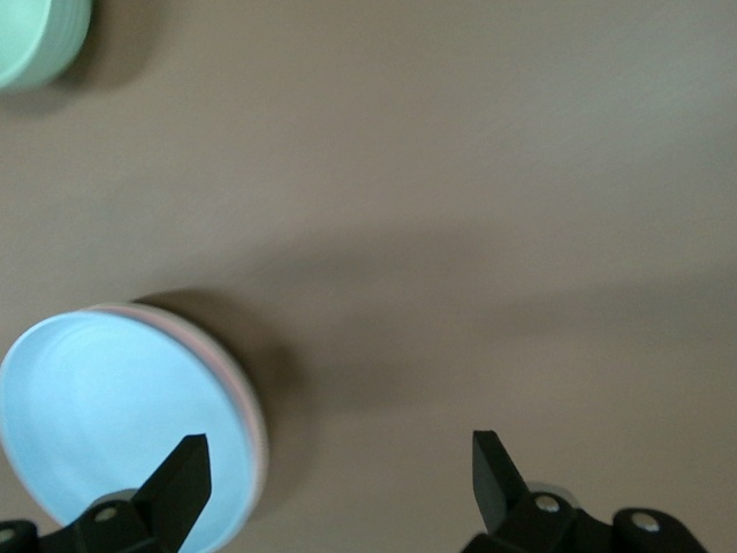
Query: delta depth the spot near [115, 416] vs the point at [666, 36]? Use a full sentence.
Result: Compared with the point at [666, 36], the spot near [115, 416] is farther from the lens by 9.3 centimeters.
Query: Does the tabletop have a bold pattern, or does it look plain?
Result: It looks plain, with only soft shadows and a gentle sheen across it.
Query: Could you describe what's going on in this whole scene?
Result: A robot gripper's two black fingers reach in from the bottom of the view over a plain greyish-brown surface. A light blue round dish sits on top of a pinkish one at the lower left, partly behind one finger. Part of a mint green item shows in the upper left corner.
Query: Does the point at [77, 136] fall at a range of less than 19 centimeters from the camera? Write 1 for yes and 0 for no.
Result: 0
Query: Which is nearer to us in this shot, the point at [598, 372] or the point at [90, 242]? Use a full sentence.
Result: From the camera's viewpoint, the closer of the point at [598, 372] and the point at [90, 242] is the point at [598, 372].
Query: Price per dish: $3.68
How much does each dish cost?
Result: Each dish costs $3.68.
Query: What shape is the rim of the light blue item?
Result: Its rim is round.
